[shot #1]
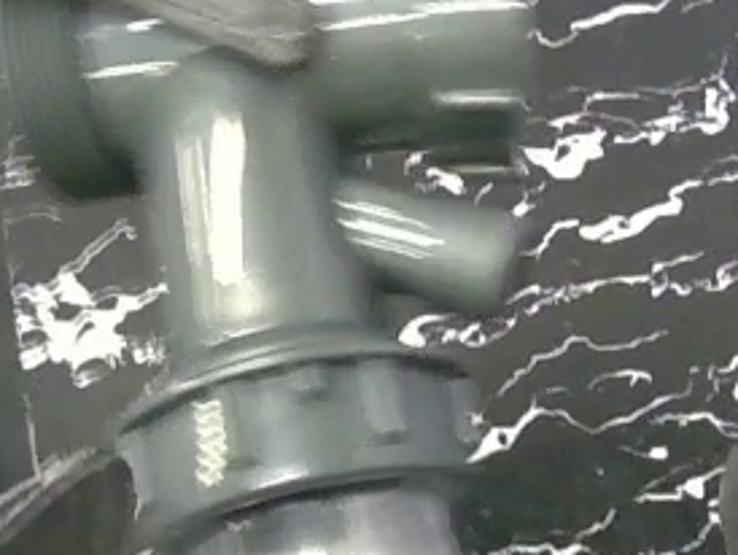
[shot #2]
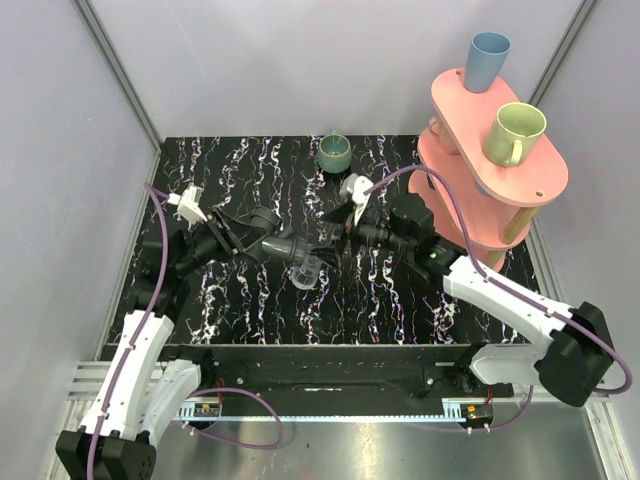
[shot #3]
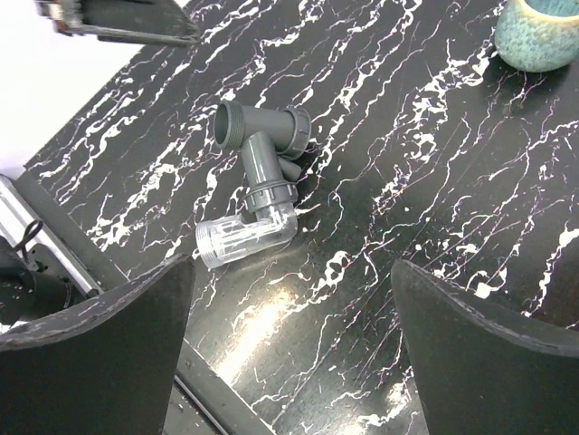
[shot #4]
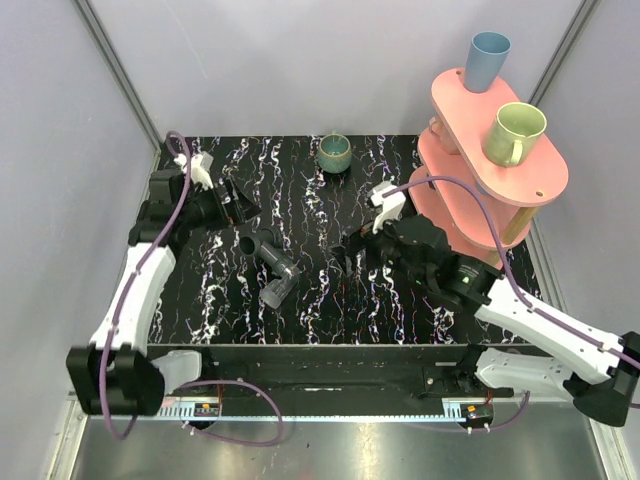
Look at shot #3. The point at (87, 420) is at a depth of 8 cm.
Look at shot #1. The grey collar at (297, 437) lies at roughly 17 cm from the camera.
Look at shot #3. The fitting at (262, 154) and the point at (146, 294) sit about 32 cm from each other.
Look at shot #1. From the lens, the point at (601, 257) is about 50 cm away.
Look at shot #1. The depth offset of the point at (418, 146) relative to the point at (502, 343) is -26 cm.
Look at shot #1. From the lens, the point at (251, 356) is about 18 cm away.
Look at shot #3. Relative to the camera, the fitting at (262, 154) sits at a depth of 42 cm.
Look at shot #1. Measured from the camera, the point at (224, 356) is 18 cm away.
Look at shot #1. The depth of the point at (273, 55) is 20 cm.
